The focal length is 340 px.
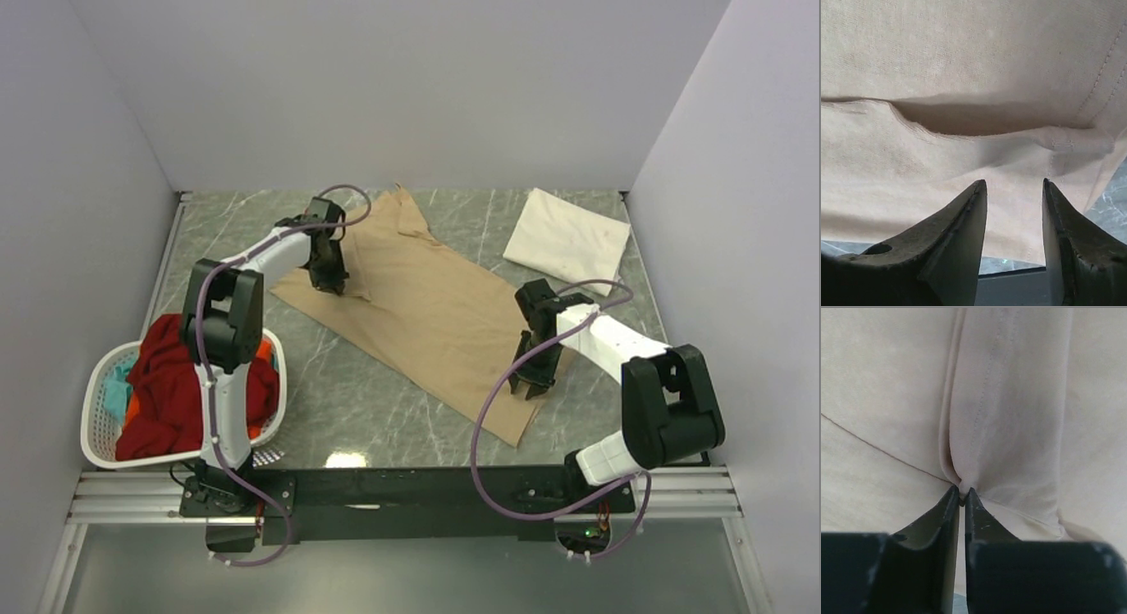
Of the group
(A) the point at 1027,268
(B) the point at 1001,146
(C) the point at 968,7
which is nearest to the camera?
(C) the point at 968,7

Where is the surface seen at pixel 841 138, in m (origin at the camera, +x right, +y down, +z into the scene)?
(-0.060, -0.007, 0.166)

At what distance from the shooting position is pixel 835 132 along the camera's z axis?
163 millimetres

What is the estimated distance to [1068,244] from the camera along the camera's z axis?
7.8cm

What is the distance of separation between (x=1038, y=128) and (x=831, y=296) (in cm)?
11.1

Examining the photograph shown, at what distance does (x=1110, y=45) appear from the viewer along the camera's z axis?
107mm

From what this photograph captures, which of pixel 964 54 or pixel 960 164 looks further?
pixel 960 164

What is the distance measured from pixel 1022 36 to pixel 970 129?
5.1 cm

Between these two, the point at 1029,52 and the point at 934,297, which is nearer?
the point at 934,297

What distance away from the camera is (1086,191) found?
17.0cm

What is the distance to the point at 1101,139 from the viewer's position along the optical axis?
0.421 feet

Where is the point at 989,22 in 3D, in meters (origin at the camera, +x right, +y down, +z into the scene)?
(0.005, -0.042, 0.108)

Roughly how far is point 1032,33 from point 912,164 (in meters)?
0.09

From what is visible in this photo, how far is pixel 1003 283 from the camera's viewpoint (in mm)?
292

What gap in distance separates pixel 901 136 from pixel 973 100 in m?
0.04

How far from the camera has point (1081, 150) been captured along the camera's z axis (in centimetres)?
13.2

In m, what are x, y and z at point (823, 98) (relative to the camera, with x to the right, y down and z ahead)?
(-0.061, -0.022, 0.148)

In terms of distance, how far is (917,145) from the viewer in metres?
0.15

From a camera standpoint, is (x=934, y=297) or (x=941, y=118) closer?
(x=934, y=297)

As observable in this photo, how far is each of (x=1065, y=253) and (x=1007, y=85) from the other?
72 millimetres

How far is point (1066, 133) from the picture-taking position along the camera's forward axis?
12.8 cm

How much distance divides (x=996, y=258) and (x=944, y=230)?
0.576 feet

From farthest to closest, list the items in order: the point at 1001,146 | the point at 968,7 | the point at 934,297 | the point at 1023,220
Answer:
the point at 1023,220 > the point at 1001,146 > the point at 968,7 > the point at 934,297
